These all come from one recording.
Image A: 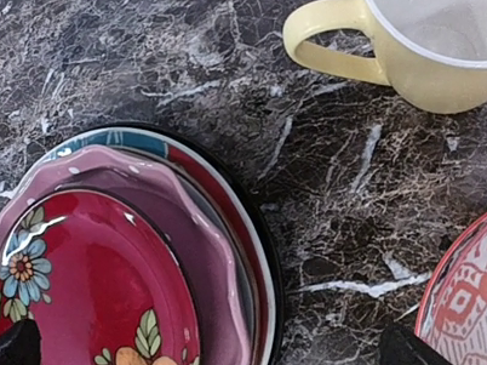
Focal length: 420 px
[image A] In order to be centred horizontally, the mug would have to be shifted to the left.
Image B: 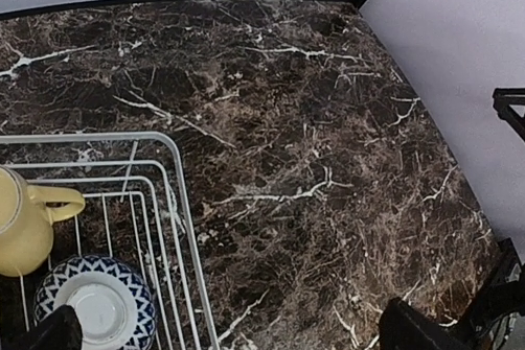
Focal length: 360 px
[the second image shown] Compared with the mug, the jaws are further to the right in the image.
